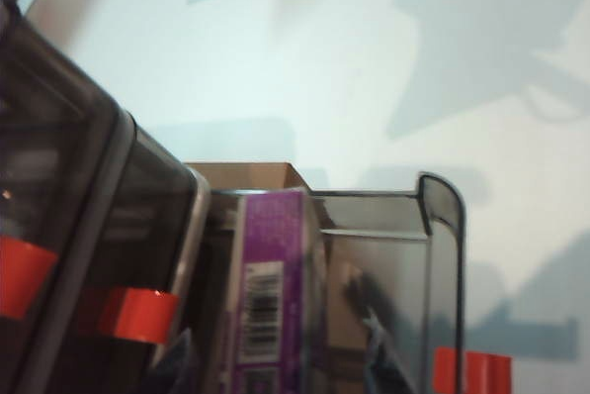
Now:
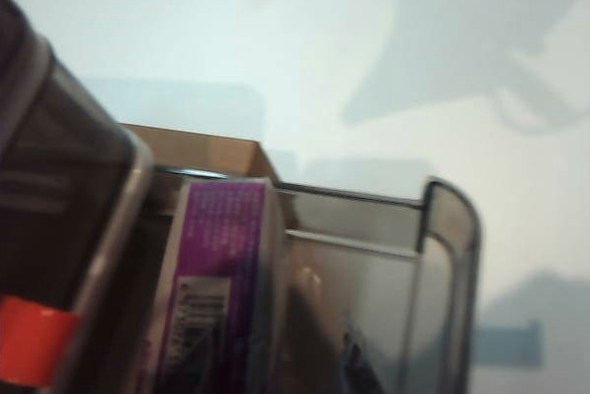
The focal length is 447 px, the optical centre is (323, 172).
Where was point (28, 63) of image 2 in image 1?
[121, 133]
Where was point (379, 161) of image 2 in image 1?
[398, 166]
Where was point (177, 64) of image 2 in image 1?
[216, 107]
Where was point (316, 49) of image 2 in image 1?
[332, 76]
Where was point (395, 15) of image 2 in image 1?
[398, 35]
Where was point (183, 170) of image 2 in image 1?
[234, 191]
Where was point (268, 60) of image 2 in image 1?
[292, 92]
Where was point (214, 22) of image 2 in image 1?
[243, 66]
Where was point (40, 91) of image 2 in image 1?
[130, 150]
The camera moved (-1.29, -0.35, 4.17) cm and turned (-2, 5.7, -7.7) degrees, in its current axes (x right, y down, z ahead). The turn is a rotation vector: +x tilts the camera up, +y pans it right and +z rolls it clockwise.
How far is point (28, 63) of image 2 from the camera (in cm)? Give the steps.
Same point in image 1: (121, 133)
Lens distortion: small
With the camera's turn undone = (121, 133) rotated by (2, -5.7, 7.7) degrees = (72, 83)
Shift in x = 72 - 28 = 44 px
Pixels from centre = 72 - 323 = -251 px
Depth = (focal length * move right - pixels from centre * move ahead) / shift = (447 * (-1.29) - (-251) * 4.17) / 44 = (-576.63 - (-1046.67)) / 44 = 470.04 / 44 = 10.7 cm
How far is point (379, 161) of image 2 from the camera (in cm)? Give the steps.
Same point in image 1: (398, 166)
Lens distortion: small
With the camera's turn undone = (398, 166) rotated by (2, -5.7, 7.7) degrees = (354, 158)
Shift in x = 354 - 379 = -25 px
Pixels from centre = 354 - 323 = 31 px
Depth = (focal length * move right - pixels from centre * move ahead) / shift = (447 * (-1.29) - 31 * 4.17) / (-25) = (-576.63 - 129.27) / (-25) = -705.9 / (-25) = 28.2 cm
